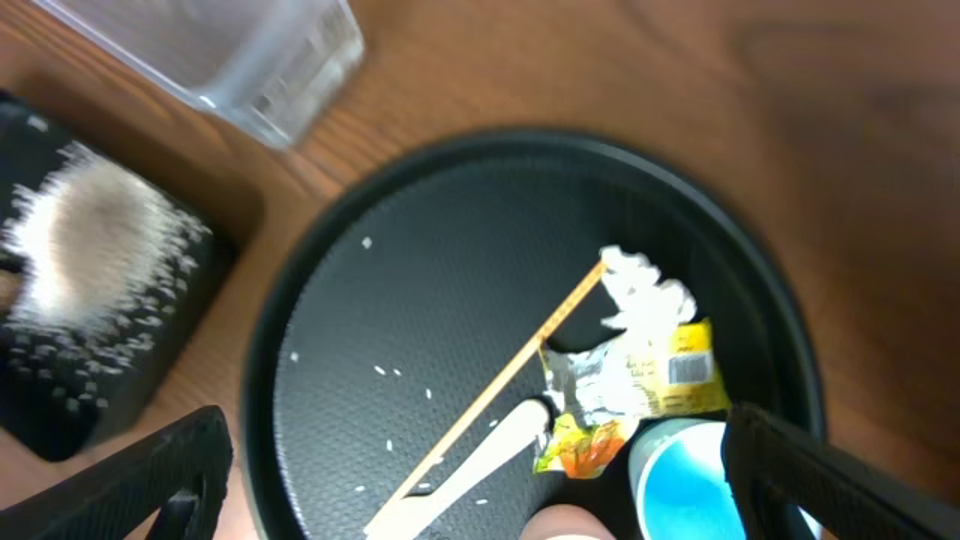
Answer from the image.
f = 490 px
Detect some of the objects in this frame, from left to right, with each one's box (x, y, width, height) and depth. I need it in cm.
black tray: [0, 90, 232, 372]; 35.3 cm
clear plastic container: [34, 0, 329, 148]; 28.7 cm
round black tray: [244, 130, 581, 410]; 33.6 cm
white plastic spoon: [364, 399, 185, 141]; 31.3 cm
yellow snack wrapper: [534, 321, 196, 157]; 28.3 cm
crumpled white tissue: [600, 246, 96, 92]; 27.9 cm
blue and white cup: [628, 418, 118, 122]; 23.9 cm

